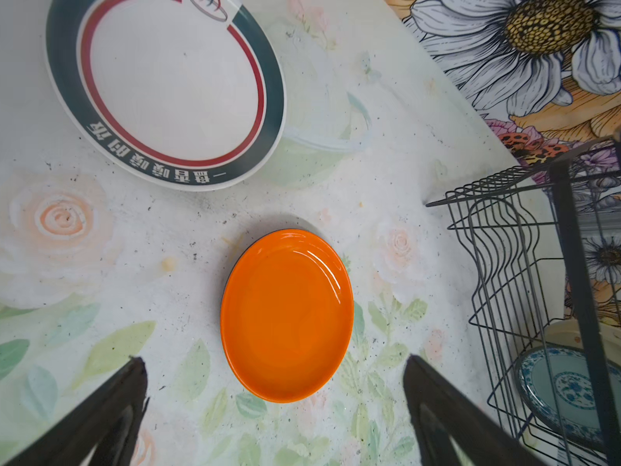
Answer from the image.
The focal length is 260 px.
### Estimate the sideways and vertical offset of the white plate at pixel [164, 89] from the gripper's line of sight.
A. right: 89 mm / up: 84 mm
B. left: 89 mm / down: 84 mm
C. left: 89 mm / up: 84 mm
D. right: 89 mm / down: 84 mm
C. left: 89 mm / up: 84 mm

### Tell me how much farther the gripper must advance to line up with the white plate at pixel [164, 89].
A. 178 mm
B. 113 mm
A. 178 mm

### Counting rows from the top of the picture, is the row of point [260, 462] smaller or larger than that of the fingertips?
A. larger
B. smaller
A. larger

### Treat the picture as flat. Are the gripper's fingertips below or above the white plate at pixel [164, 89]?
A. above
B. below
B. below

